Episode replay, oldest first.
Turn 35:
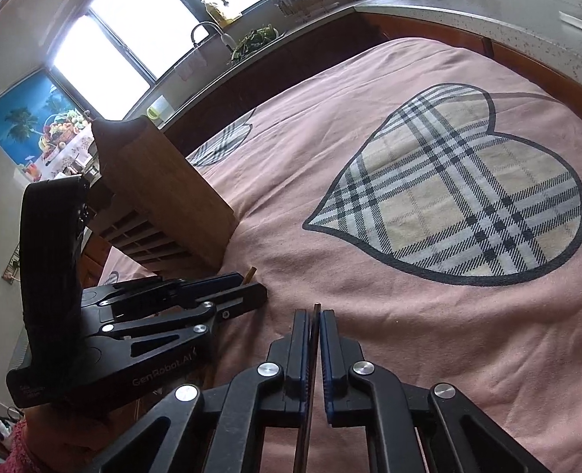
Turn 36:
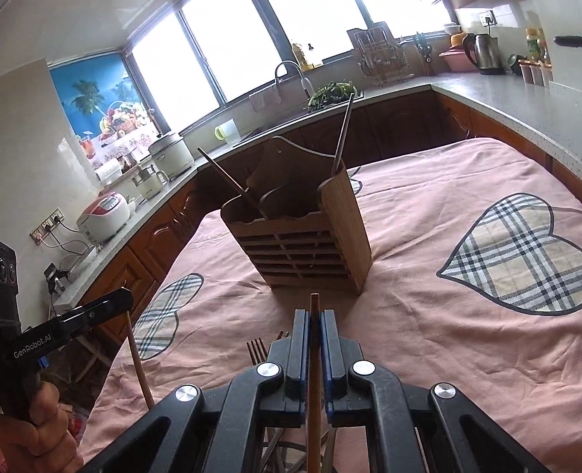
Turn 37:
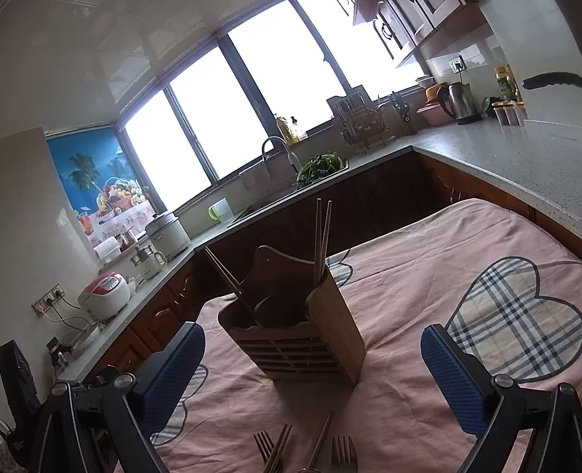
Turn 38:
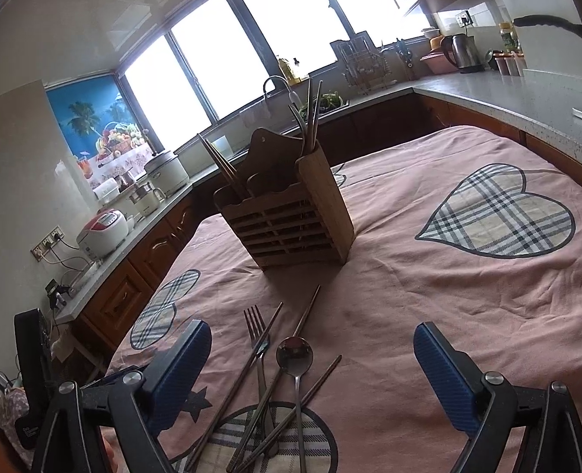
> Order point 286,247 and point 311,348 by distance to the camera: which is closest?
The nearer one is point 311,348.
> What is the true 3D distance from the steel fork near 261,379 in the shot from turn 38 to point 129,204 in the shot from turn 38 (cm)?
Roughly 177.9 cm in a straight line.
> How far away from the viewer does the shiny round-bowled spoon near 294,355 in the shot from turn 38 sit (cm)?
About 22.0 cm from the camera.
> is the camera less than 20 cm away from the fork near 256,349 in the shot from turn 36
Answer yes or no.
no
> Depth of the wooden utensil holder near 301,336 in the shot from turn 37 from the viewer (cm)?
The camera is 27.2 cm from the wooden utensil holder near 301,336 in the shot from turn 37.
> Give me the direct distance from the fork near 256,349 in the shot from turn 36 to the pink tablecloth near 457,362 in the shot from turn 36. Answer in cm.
Best guess: 22.1 cm.
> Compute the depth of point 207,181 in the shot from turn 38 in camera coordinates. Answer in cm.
Estimated at 161.4 cm.
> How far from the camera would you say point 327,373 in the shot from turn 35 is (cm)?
The depth is 7.5 cm.
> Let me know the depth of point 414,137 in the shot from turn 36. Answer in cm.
Its depth is about 117.7 cm.
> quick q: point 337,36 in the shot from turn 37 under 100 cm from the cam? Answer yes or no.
no
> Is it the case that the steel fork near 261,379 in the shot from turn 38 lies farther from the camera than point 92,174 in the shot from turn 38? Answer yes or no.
no
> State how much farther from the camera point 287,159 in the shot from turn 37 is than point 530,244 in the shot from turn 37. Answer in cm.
About 156.8 cm.
